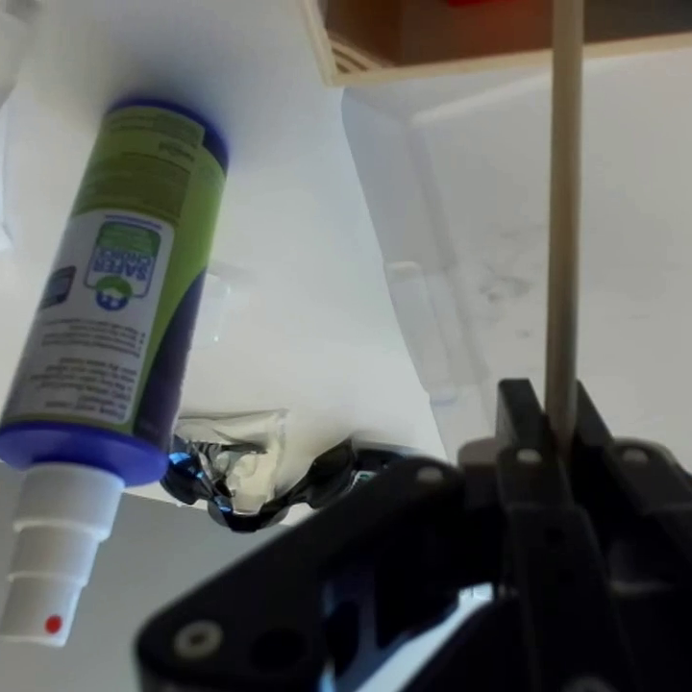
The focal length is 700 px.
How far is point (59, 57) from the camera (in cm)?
25.5
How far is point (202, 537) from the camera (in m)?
1.80
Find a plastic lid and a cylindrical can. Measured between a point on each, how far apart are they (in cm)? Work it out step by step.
Plastic lid: pixel (69, 491), depth ≈ 20.4 cm
Cylindrical can: pixel (90, 411), depth ≈ 20.5 cm
Gap across the image ≈ 2.4 cm
Depth gap = 20.5 − 20.4 = 0.1 cm
Straight-line distance = √(gap across the image² + depth gap²) = √(2.4² + 0.1²) = 2.4 cm
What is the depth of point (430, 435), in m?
0.56
